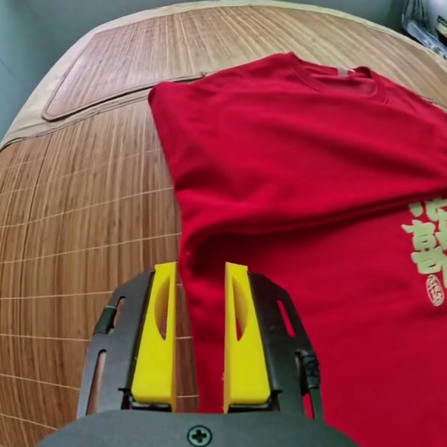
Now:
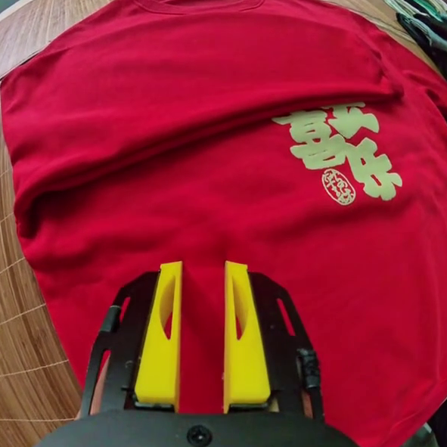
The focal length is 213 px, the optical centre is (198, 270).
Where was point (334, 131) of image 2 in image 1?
[438, 244]
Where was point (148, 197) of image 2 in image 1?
[316, 271]
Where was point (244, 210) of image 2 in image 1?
[379, 299]
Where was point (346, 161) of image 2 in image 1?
[441, 269]
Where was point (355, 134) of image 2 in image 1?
out of view
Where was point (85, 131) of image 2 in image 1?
[268, 190]
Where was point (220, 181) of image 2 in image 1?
[367, 272]
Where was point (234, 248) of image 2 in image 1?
[367, 328]
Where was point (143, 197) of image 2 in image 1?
[312, 269]
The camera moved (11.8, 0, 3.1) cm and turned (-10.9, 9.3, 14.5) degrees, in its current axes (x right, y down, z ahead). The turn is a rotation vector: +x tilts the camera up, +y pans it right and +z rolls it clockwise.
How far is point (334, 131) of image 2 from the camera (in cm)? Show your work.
Match in image 1: (438, 244)
Lens distortion: too large to triangulate
Depth ≈ 16.3 cm
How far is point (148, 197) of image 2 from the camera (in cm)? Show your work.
Match in image 1: (316, 271)
Lens distortion: too large to triangulate
Depth ≈ 16.9 cm
